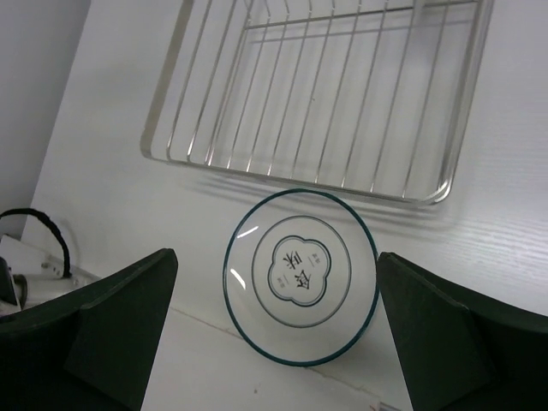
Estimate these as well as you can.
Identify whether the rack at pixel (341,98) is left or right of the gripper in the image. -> right
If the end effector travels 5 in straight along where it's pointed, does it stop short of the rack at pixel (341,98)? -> Yes
